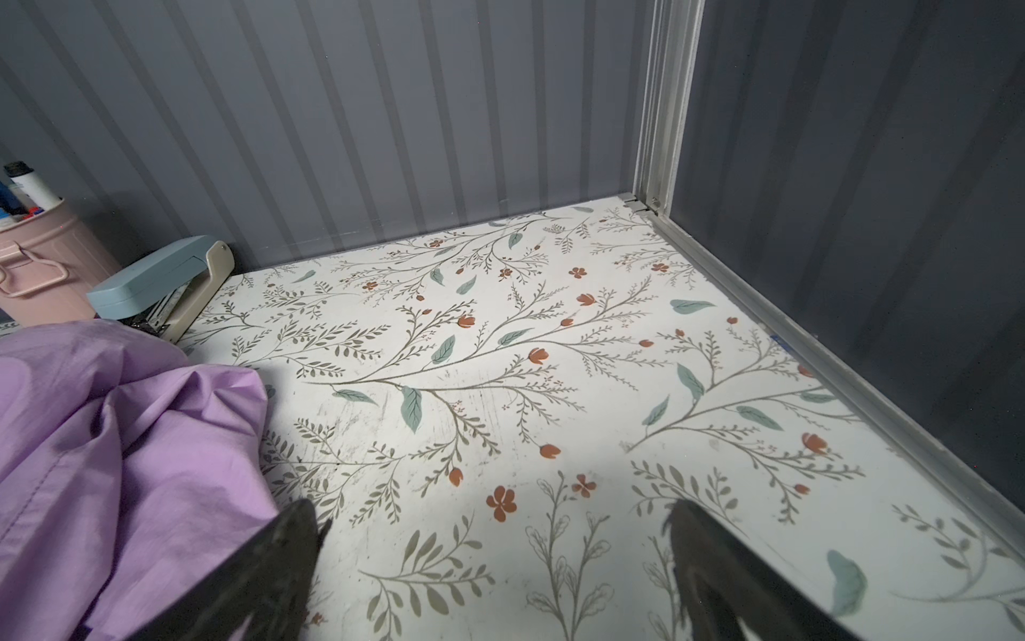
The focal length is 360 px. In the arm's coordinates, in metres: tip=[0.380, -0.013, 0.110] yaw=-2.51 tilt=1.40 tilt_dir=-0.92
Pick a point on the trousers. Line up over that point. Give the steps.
Trousers: at (110, 443)
Where the gripper would land: (523, 640)
Gap right in the image ≈ -0.242 m
Gap up in the image ≈ 0.083 m
Image right, in the arm's axes = (cos(yaw), sin(yaw)) = (cos(-2.51), sin(-2.51)) = (-0.807, -0.590)
Image up, in the arm's axes = (-sin(yaw), cos(yaw)) = (0.590, -0.807)
Move = gap right × image right + gap up × image up = -0.242 × (-0.807, -0.590) + 0.083 × (0.590, -0.807) = (0.244, 0.076) m
Goal = tip + move = (0.380, -0.013) + (0.244, 0.076) = (0.624, 0.063) m
Distance to move = √(0.244² + 0.076²) = 0.256 m
Lined up before the move (within 0.02 m)? 0.256 ≥ 0.02, so no
